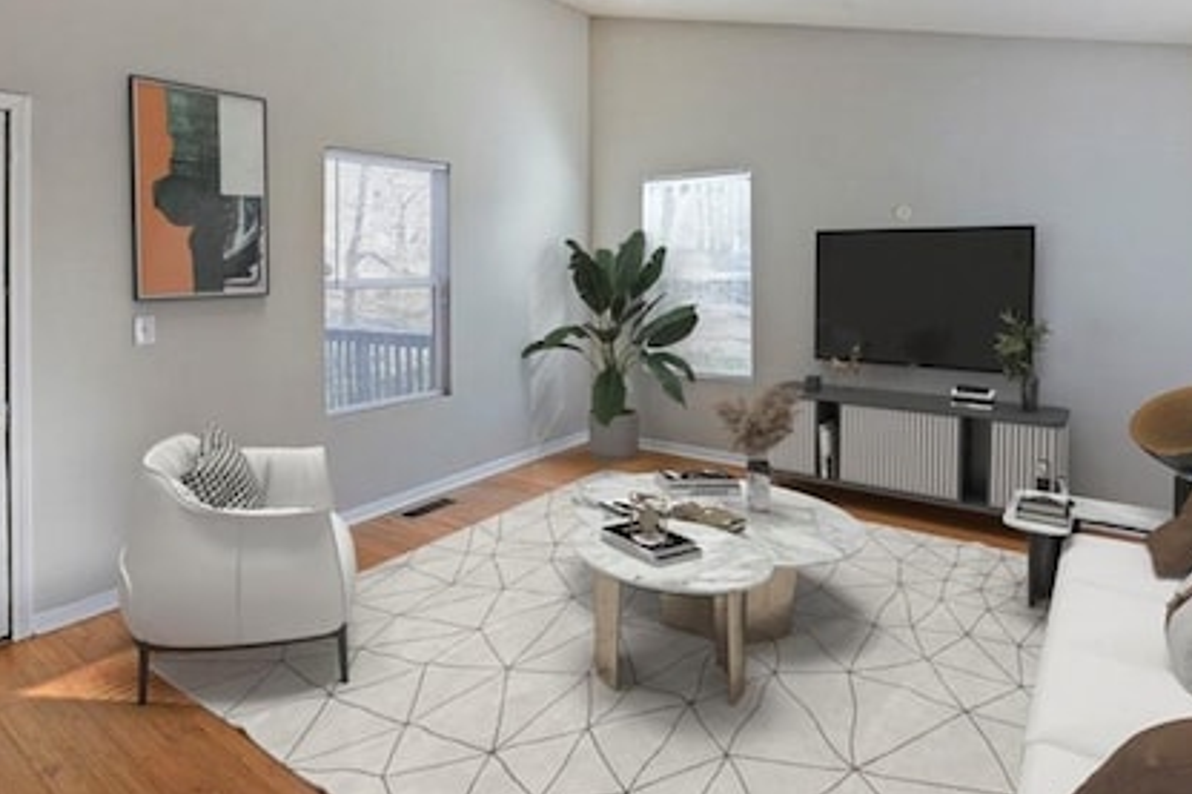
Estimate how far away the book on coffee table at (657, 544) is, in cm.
286.3
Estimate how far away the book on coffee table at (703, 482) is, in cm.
363.9
